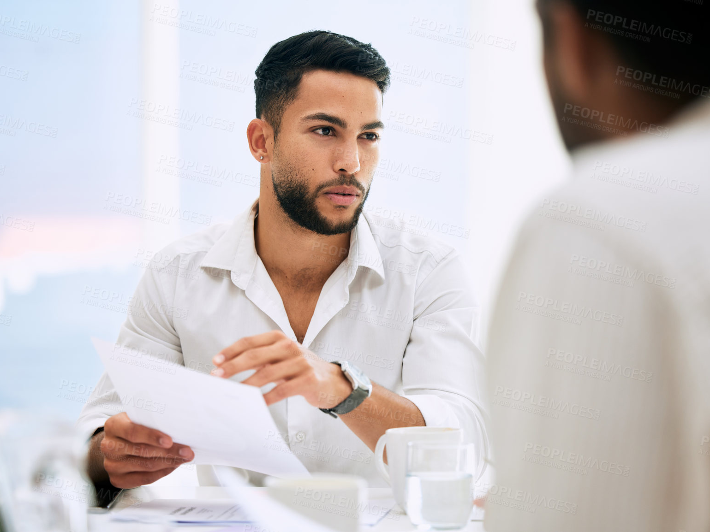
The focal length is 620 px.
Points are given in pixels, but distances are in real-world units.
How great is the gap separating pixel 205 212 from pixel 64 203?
63 centimetres

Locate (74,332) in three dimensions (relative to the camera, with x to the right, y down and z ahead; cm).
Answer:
(-129, 31, 288)

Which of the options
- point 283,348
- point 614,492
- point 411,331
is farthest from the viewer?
point 411,331

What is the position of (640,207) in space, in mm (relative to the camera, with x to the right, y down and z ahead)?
(178, -37, 386)

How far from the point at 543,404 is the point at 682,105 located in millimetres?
236

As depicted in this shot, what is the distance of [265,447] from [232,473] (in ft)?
1.65

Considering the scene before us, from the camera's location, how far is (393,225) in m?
1.80

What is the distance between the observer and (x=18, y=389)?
9.23 feet

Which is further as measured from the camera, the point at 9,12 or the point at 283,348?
the point at 9,12

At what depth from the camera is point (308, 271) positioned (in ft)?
5.61

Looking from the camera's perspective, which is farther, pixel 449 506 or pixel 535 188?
pixel 535 188

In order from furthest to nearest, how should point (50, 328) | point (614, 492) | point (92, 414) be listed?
point (50, 328) > point (92, 414) > point (614, 492)

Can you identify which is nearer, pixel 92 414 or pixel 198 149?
pixel 92 414

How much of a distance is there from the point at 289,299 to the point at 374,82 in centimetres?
63

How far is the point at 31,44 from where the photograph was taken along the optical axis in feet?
9.50

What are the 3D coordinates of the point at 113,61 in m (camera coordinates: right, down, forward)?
(-1.15, -0.98, 3.00)

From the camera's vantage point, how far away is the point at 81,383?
9.51ft

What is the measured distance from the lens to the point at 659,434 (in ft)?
1.20

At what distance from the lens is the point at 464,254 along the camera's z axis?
3.14 m

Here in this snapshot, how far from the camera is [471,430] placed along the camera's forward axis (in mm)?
1336

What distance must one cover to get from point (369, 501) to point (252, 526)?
10.6 inches

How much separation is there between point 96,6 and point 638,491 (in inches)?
128

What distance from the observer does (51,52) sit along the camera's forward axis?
9.55ft
